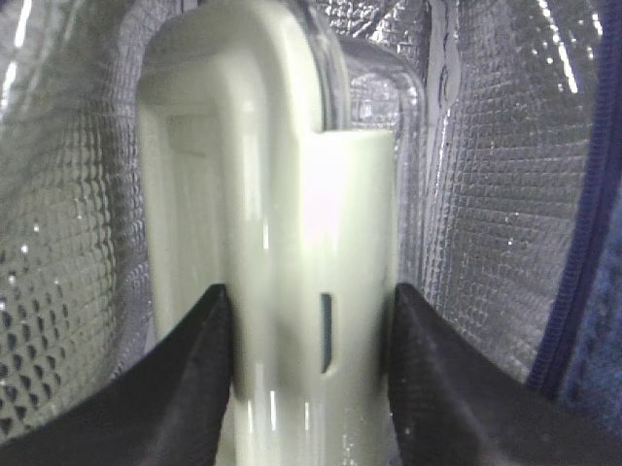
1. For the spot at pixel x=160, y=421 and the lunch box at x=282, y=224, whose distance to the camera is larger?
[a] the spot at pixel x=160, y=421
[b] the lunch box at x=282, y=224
[b] the lunch box at x=282, y=224
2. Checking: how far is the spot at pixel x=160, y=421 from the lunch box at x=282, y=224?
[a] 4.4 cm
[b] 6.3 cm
[a] 4.4 cm
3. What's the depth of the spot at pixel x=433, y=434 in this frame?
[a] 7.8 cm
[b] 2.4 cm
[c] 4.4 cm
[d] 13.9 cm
[a] 7.8 cm
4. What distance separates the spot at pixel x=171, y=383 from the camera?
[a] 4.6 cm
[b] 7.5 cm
[b] 7.5 cm
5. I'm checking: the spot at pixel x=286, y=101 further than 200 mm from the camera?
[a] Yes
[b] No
[b] No
